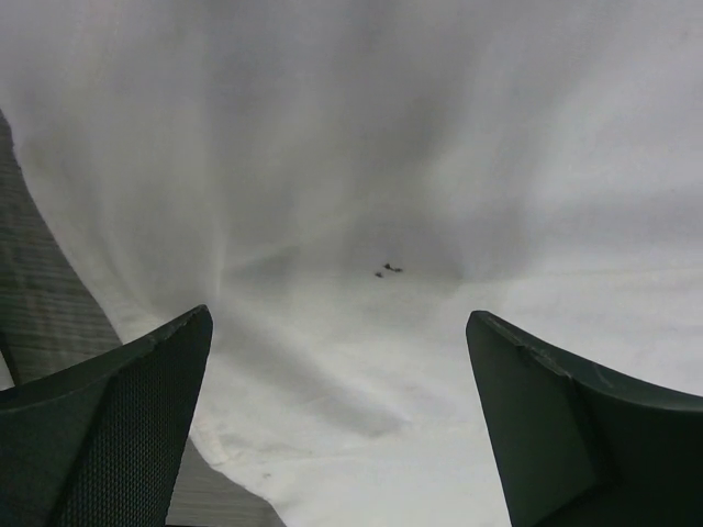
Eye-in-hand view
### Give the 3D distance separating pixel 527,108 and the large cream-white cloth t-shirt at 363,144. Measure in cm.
5.1

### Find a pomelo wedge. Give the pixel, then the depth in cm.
No pomelo wedge in this image

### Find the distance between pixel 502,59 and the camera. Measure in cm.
12.3

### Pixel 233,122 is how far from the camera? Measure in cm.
12.8

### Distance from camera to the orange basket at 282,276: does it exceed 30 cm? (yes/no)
Not in frame

